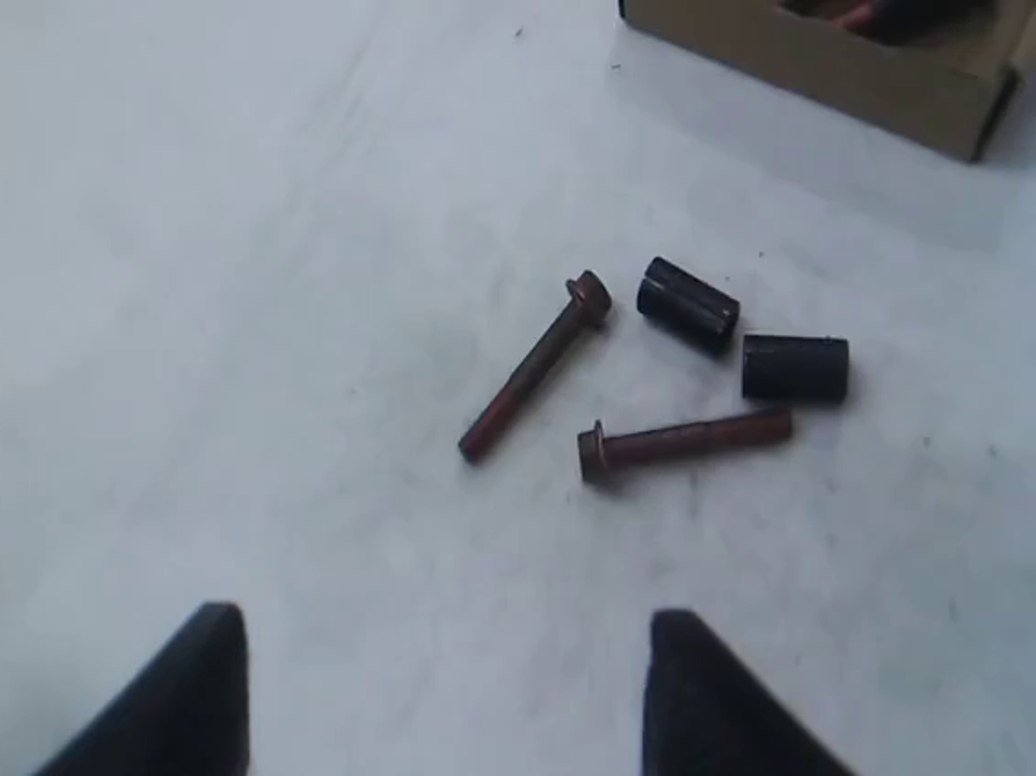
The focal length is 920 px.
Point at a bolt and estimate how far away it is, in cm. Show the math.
Position in the image: (589, 305)
Edges: (478, 460), (599, 281)
Apparent span = √((599 − 478)² + (460 − 281)²) = 216 px
Real span ≈ 7.5 cm
Depth = focal length × real span ÷ apparent span = 920 × 7.5 ÷ 216 = 31.9 cm
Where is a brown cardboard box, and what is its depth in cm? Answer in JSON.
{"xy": [940, 90], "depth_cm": 29.8}
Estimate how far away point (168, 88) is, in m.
0.429
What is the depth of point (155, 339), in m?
0.381
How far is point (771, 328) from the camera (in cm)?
31.2
